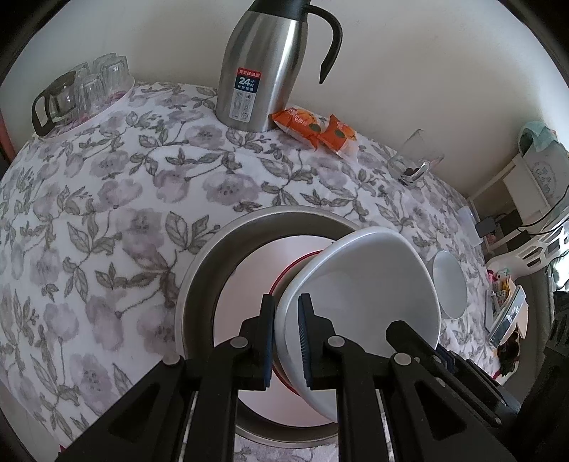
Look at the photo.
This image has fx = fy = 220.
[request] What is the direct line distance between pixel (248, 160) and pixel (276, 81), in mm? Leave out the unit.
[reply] 134
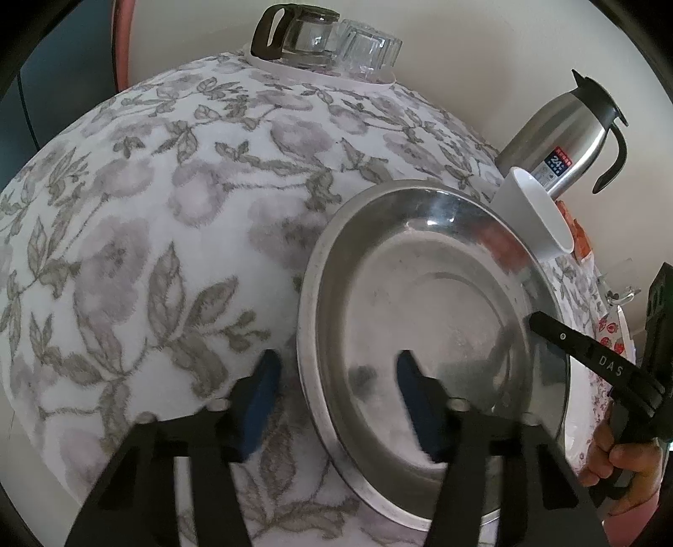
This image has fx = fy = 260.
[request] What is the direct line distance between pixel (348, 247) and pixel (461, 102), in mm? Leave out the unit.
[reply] 489
